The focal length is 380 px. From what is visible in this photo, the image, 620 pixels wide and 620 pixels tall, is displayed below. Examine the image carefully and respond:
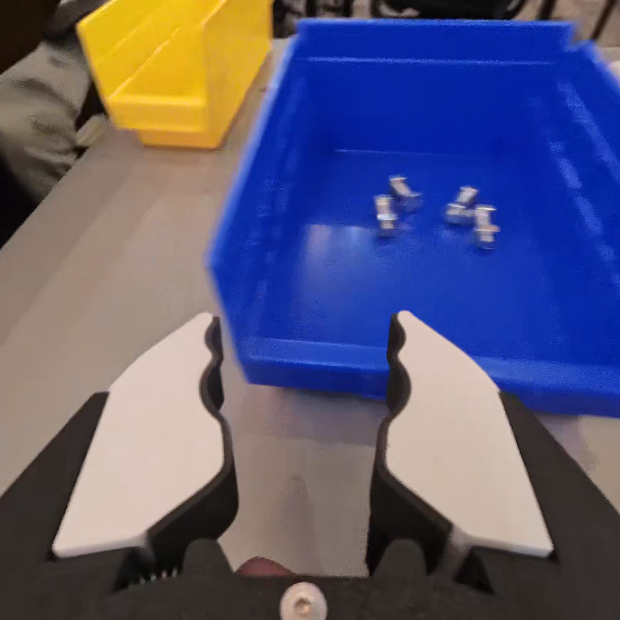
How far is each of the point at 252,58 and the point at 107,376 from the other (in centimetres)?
42.4

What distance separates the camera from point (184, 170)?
1.263 ft

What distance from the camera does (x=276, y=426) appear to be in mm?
214

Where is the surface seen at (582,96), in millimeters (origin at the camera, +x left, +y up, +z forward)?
(-187, 145, 279)

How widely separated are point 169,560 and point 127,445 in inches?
0.92

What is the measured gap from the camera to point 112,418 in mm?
81

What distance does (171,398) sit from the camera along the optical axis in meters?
0.09

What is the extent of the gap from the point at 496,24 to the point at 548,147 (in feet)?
0.34

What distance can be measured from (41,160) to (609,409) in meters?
0.98

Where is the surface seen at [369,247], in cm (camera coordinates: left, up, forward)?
(-4.6, 4.7, 30.6)

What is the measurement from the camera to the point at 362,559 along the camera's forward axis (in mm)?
170

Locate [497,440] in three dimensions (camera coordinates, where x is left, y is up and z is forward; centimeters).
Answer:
(-3.8, -2.7, 7.6)

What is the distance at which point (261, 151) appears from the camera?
0.22 m

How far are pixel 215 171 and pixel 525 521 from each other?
0.38 meters

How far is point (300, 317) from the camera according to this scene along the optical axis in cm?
26.3

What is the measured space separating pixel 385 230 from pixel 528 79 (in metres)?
0.18

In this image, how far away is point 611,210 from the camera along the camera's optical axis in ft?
0.75

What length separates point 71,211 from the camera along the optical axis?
1.140 ft
